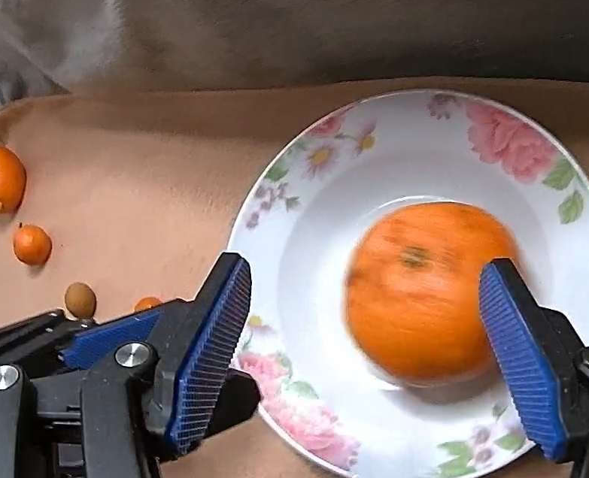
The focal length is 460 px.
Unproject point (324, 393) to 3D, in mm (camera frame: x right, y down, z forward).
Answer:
(12, 73, 208)

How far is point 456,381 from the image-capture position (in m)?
0.155

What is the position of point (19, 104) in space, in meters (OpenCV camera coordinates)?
(-0.304, -0.128, 0.425)

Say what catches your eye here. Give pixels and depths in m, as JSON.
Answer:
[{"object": "flowered plate", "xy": [584, 267], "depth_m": 0.150}]

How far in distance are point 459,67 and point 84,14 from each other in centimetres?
20.4

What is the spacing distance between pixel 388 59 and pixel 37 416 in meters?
0.194

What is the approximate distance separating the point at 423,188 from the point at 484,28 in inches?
3.07

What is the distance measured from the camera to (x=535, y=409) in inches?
2.91

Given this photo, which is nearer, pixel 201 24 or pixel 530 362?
pixel 530 362

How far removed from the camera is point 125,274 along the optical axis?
31.5 centimetres

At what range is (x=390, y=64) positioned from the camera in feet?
0.659

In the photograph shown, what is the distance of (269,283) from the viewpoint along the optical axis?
9.08 inches

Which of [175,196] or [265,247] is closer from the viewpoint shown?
[265,247]

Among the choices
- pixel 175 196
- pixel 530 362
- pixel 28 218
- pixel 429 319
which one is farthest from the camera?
pixel 28 218

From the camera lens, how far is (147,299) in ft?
0.928

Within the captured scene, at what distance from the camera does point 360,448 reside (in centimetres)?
18.7

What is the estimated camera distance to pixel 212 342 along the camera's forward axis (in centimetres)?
9.8

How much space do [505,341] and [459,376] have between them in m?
0.061
